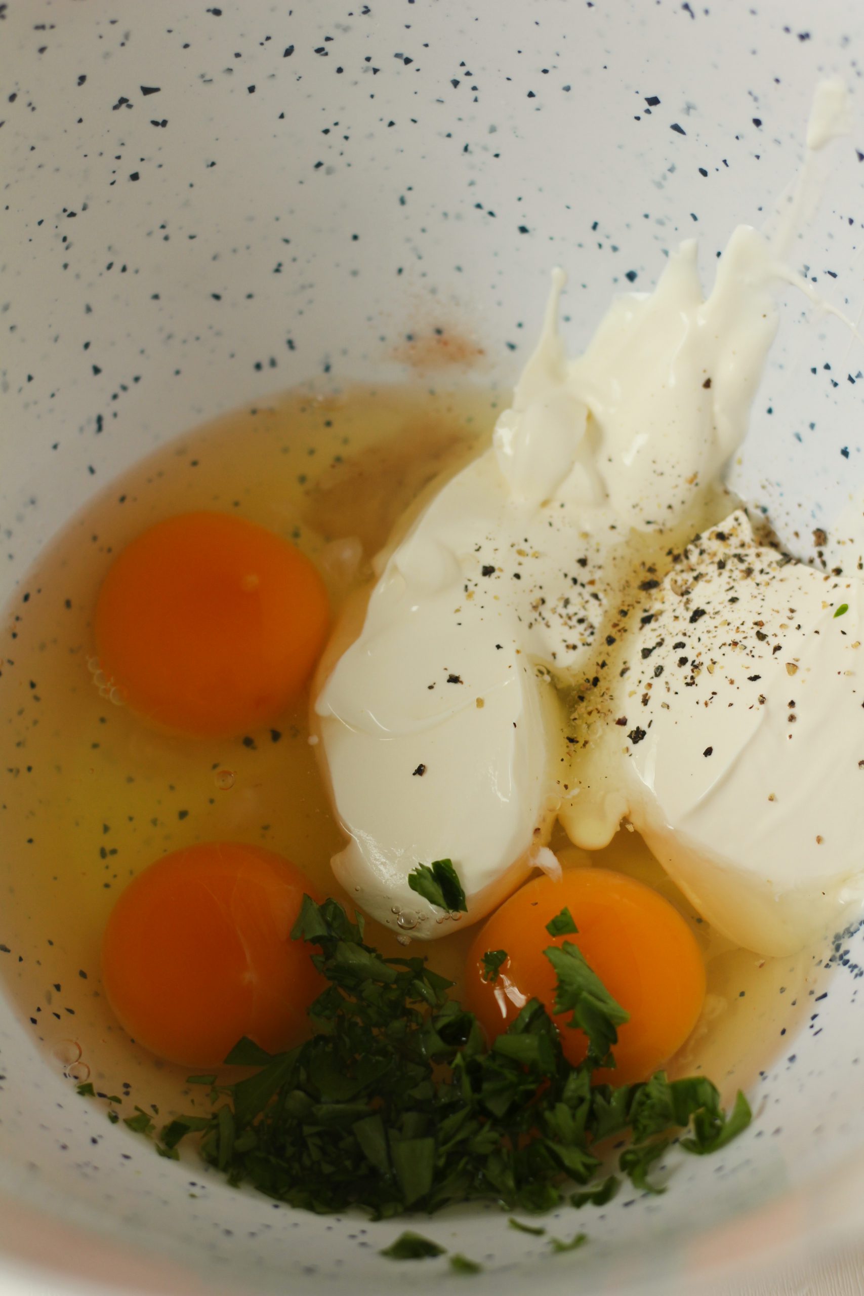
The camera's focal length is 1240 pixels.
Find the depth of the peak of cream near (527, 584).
0.227 metres

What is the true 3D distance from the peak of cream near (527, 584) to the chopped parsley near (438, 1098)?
0.091 metres

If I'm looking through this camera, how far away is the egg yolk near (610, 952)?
0.198 metres

